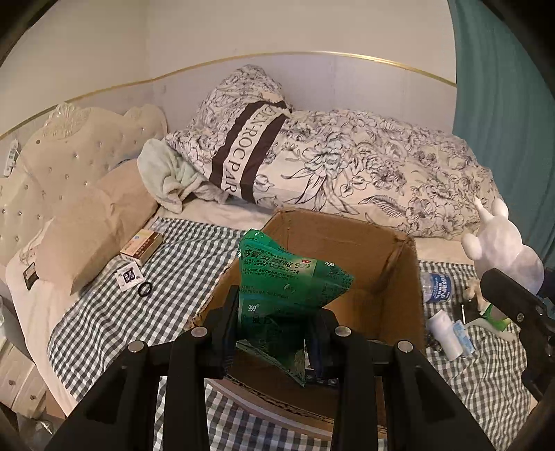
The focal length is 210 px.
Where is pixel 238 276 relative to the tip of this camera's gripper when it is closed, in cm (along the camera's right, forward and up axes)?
(-3.7, 12.9, -1.2)

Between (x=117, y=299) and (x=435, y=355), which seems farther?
(x=117, y=299)

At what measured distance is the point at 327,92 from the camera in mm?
950

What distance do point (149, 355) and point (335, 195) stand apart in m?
0.498

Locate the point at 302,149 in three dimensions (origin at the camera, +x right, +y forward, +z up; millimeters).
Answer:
(84, 504, 225)

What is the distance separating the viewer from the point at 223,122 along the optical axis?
56.8cm

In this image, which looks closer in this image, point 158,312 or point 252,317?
point 252,317

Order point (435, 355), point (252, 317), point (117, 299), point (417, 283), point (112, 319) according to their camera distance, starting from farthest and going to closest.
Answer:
point (117, 299), point (112, 319), point (435, 355), point (417, 283), point (252, 317)

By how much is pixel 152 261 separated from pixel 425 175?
791 mm

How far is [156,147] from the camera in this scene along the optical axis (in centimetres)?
63.8

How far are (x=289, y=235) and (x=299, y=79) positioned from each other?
106.3 cm

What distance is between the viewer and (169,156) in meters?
0.638

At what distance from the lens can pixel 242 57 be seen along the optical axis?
94.8 cm

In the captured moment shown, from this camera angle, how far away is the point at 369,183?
47.8 centimetres

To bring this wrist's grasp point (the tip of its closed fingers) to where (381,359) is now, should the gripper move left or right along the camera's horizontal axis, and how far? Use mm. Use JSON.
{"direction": "right", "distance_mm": 43}

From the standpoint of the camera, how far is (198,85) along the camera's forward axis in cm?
113.6

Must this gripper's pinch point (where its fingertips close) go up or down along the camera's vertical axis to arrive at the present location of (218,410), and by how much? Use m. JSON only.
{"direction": "down", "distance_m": 0.209}

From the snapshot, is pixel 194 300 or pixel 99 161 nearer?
pixel 194 300

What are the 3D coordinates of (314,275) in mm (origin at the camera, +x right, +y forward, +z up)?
(20, 95, -17)

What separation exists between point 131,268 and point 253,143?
43.5 centimetres

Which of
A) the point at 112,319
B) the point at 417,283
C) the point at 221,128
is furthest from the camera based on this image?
the point at 221,128

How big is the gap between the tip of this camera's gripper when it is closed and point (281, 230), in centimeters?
23.6

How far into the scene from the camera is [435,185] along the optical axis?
477mm

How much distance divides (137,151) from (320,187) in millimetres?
1311

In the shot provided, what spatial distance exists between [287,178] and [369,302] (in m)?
0.333

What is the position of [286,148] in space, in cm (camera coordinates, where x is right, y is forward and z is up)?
(4.5, 50.9, 22.7)

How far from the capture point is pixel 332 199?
0.495 meters
